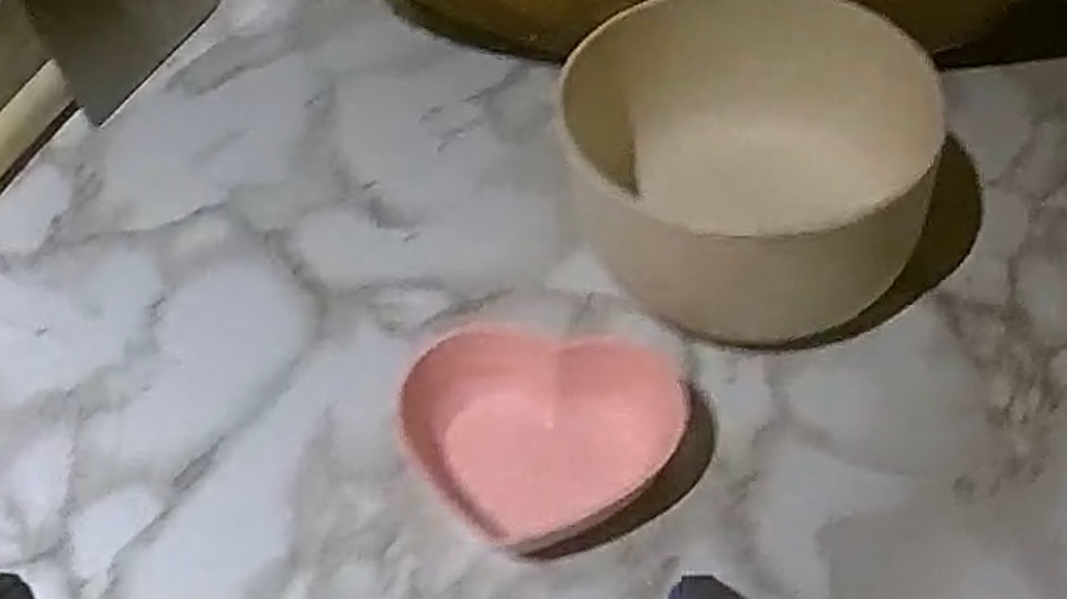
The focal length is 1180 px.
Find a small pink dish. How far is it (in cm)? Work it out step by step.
Position in the image: (532, 437)
Endpoints: (400, 427), (671, 457)
Apparent size = √((671 − 400)² + (457 − 427)²) = 273 px
Real size ≈ 7.2 cm
Depth = focal length × real size / apparent size = 1180 × 7.2 / 273 = 31.1 cm
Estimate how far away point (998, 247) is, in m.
0.32
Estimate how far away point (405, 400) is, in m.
0.31
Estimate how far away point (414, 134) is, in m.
0.41
